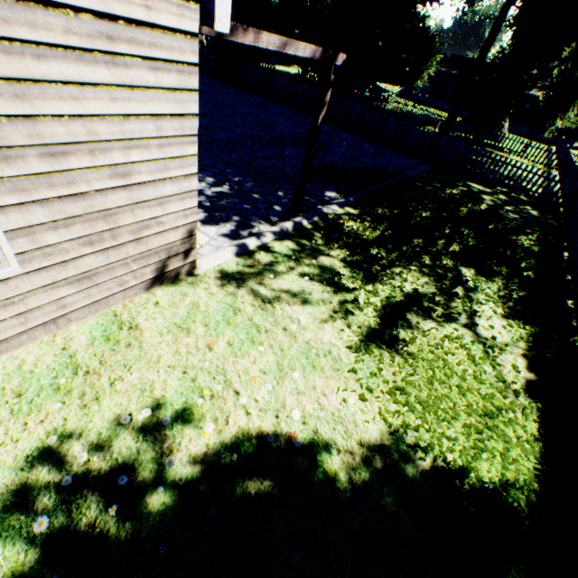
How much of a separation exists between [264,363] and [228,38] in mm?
4005

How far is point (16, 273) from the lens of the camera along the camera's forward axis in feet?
9.16

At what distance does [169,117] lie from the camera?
3.13 m

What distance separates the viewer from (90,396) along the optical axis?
303 cm

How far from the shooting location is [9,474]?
244 cm

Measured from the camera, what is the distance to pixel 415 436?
343 centimetres

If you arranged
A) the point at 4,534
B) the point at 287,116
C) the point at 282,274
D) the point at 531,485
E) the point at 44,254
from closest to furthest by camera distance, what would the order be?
the point at 4,534
the point at 44,254
the point at 531,485
the point at 282,274
the point at 287,116

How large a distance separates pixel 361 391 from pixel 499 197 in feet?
43.7

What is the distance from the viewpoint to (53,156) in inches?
100.0

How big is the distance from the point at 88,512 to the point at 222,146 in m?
10.1

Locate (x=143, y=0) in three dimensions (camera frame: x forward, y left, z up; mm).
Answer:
(2436, 1229, 2432)

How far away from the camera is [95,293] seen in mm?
3594

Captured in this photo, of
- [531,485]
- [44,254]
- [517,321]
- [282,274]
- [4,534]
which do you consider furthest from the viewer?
[517,321]

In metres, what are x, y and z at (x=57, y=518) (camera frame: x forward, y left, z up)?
(2.30, 1.84, -1.83)

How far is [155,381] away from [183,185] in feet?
8.02

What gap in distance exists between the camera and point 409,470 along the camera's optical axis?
10.3 feet

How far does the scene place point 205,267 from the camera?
493cm

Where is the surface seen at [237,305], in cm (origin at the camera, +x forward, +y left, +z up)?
(445, 80, -26)

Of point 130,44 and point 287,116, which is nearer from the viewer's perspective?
point 130,44

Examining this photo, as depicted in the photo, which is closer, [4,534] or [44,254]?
[4,534]

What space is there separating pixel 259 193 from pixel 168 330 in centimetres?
498

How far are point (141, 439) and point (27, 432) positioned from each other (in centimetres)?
100
